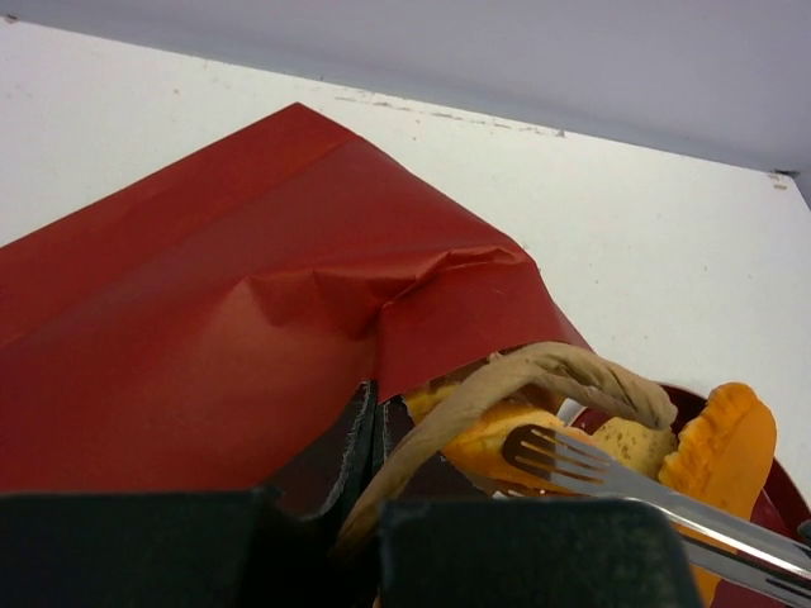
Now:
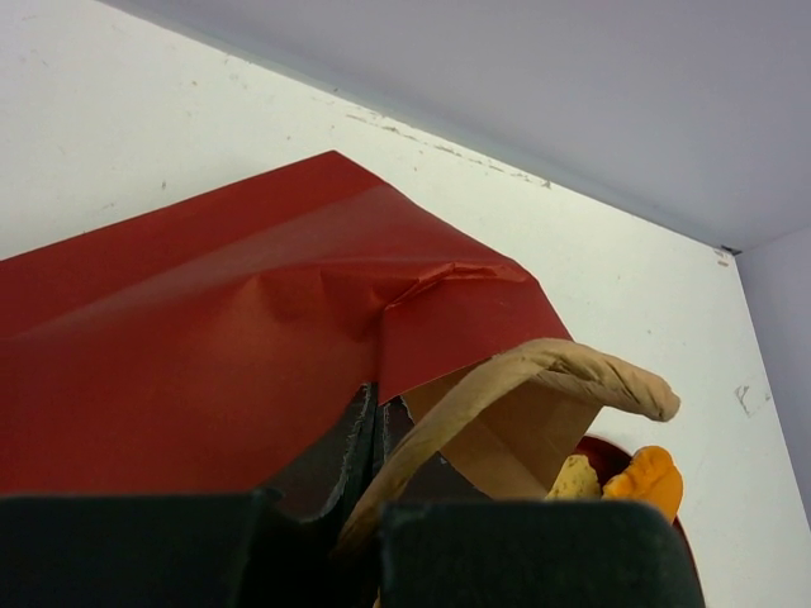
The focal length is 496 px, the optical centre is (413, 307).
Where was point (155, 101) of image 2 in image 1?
[139, 114]
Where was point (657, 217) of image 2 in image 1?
[691, 150]
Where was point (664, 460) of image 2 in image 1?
[746, 395]
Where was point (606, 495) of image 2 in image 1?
[682, 442]
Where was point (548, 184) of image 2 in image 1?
[561, 133]
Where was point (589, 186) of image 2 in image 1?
[609, 130]
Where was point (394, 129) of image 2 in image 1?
[386, 104]
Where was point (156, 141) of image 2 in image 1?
[144, 150]
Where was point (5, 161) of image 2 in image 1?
[0, 189]
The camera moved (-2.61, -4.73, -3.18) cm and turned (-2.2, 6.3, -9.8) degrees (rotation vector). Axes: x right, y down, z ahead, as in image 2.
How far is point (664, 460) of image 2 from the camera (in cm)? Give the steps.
In image 1: (746, 395)
Lens distortion: small
With the camera's turn undone = (746, 395) rotated by (2.2, -6.3, 9.8) degrees = (654, 418)
Shift in y = 418 − 460 = -42 px
Pixels from centre = 418 − 307 = 111 px
Depth = (focal length × move down − pixels from centre × move ahead) ÷ shift = (496 × (-4.73) − 111 × (-3.18)) ÷ (-42) = (-2346.08 − (-352.98)) ÷ (-42) = -1993.1 ÷ (-42) = 47.5 cm
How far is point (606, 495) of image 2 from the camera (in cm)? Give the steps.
In image 1: (682, 442)
Lens distortion: small
With the camera's turn undone = (682, 442) rotated by (2.2, -6.3, 9.8) degrees = (590, 452)
Shift in y = 452 − 495 = -43 px
Pixels from centre = 452 − 307 = 145 px
Depth = (focal length × move down − pixels from centre × move ahead) ÷ shift = (496 × (-4.73) − 145 × (-3.18)) ÷ (-43) = (-2346.08 − (-461.1)) ÷ (-43) = -1884.98 ÷ (-43) = 43.8 cm
